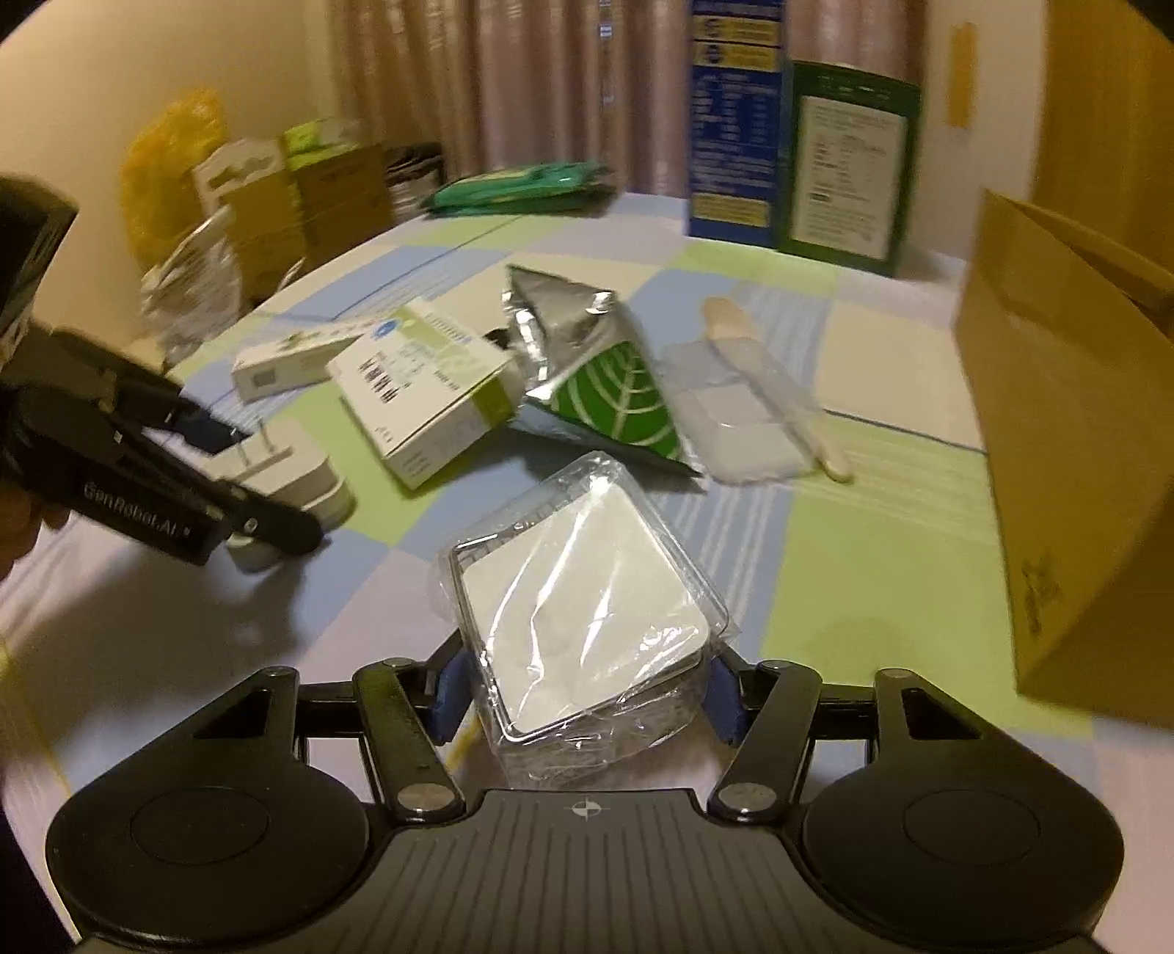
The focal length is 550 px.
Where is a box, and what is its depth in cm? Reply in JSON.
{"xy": [425, 385], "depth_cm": 24.3}
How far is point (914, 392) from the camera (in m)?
0.294
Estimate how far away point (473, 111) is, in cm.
130.9
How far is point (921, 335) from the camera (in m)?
0.352
